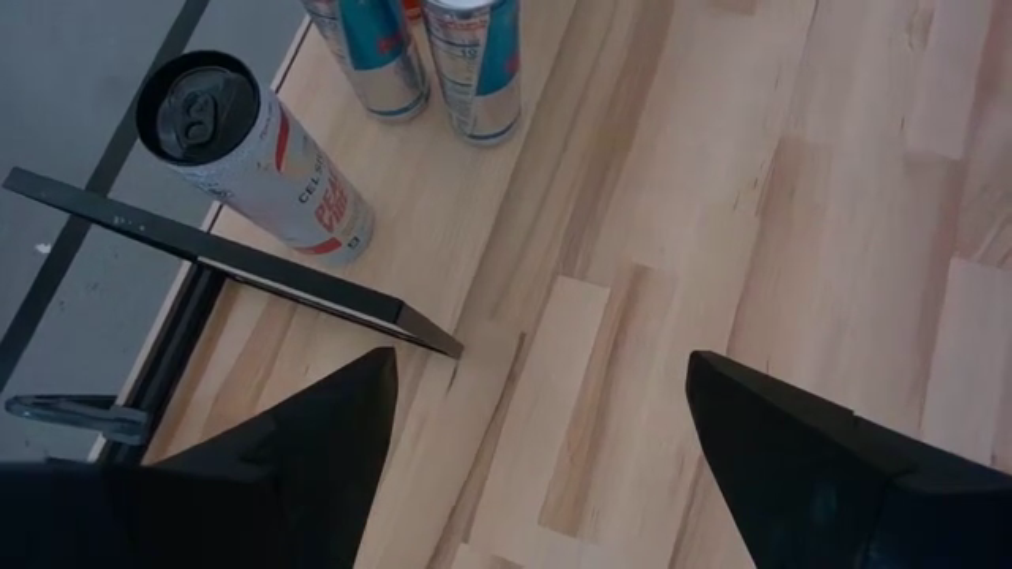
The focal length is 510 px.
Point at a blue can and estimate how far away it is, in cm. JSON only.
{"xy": [370, 64], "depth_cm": 31.3}
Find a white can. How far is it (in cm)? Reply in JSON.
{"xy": [219, 128], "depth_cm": 21.3}
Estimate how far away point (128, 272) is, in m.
1.31
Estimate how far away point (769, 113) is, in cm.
41.4
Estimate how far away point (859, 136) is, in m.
0.41
